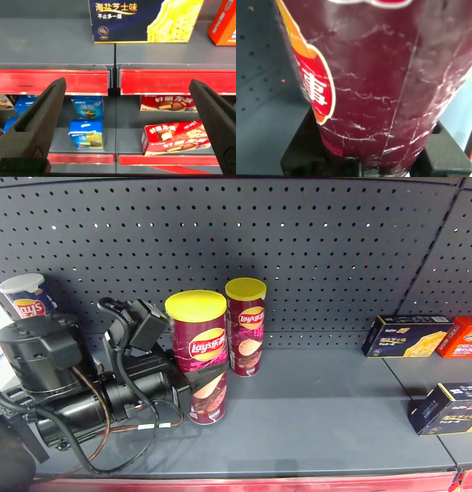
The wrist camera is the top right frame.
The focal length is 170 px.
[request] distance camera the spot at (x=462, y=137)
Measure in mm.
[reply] Around 254 mm.
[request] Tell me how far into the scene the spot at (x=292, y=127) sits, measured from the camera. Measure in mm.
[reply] 253 mm.
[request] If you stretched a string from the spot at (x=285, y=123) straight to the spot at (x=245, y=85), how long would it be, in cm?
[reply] Somewhere around 7.8 cm.
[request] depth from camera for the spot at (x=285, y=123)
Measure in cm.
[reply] Close to 25.7 cm.
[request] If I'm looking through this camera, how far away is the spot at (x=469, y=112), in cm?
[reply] The camera is 28.7 cm from the spot at (x=469, y=112).
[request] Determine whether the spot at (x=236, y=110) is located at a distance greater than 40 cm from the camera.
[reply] no
